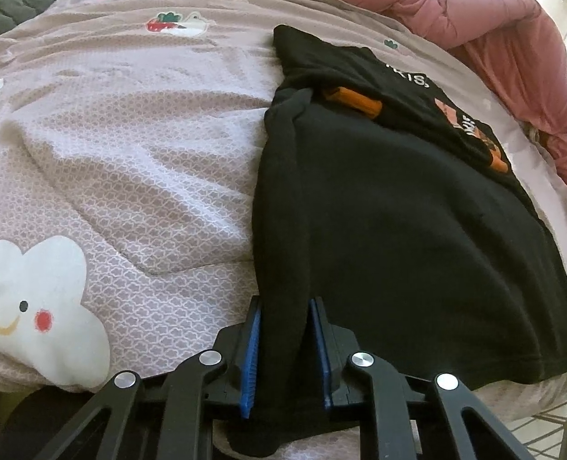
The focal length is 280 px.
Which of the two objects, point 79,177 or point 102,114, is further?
point 102,114

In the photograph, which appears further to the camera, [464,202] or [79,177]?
[464,202]

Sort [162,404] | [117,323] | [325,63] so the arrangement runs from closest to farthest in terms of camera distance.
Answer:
[162,404]
[117,323]
[325,63]

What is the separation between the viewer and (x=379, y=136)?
20.4 cm

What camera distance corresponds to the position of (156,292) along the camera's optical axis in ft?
0.34

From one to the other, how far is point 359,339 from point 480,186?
0.726 ft

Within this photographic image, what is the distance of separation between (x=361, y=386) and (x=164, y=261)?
0.09 meters

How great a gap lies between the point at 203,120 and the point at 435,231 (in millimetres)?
169

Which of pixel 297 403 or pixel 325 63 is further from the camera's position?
pixel 325 63

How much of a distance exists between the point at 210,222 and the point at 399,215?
0.365 ft

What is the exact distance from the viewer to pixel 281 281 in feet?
0.37

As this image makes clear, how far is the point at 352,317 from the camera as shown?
12.5 centimetres

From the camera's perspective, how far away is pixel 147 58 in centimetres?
21.6

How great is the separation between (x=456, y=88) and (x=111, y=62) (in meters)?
0.62

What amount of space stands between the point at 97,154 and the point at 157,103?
0.06 m

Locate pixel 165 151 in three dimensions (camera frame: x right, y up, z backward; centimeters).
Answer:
(-6.5, 4.4, -14.0)

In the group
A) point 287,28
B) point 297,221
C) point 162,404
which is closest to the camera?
point 162,404

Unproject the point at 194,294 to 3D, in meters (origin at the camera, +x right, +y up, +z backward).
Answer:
(-0.037, -0.027, -0.111)

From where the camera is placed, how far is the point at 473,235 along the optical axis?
180 mm

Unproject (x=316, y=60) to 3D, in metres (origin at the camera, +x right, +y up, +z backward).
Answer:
(0.035, 0.185, -0.263)

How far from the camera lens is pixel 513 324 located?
13.8 centimetres

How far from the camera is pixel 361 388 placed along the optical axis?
6.6 cm

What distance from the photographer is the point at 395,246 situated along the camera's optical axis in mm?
151
